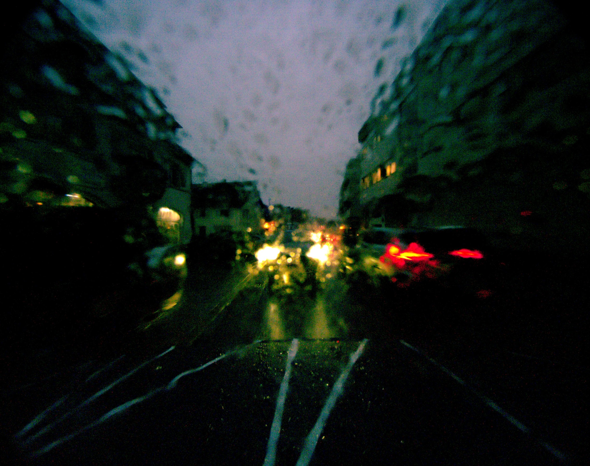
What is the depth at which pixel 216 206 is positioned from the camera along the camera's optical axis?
31672 mm

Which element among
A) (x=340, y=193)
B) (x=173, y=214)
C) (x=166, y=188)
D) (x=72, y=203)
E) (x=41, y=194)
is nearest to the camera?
(x=41, y=194)

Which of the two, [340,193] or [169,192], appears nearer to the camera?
[169,192]

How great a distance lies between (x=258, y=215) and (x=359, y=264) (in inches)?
1343

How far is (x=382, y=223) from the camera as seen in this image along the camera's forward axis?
17630 mm

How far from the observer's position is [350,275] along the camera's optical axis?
623 centimetres

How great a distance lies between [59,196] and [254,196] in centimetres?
2909

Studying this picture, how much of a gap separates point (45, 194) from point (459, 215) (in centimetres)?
1599

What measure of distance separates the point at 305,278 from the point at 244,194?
28.5m

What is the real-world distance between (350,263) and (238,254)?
647 centimetres

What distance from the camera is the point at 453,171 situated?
341 inches

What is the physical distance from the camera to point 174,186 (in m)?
15.4

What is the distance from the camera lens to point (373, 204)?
1970cm

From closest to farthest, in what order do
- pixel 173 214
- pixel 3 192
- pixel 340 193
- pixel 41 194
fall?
1. pixel 3 192
2. pixel 41 194
3. pixel 173 214
4. pixel 340 193

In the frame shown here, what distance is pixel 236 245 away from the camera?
10.9 m

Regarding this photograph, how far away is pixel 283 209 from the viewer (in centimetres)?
5893

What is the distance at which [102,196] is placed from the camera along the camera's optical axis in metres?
9.03

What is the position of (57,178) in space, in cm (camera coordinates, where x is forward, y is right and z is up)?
(726, -835, 197)

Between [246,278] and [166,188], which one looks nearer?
[246,278]

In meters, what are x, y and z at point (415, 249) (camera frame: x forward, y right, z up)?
(3.61, 2.07, -0.25)

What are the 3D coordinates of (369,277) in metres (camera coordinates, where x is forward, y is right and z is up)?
(4.94, 1.75, -1.02)

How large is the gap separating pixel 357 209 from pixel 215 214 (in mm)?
20788

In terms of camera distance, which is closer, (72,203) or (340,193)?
(72,203)
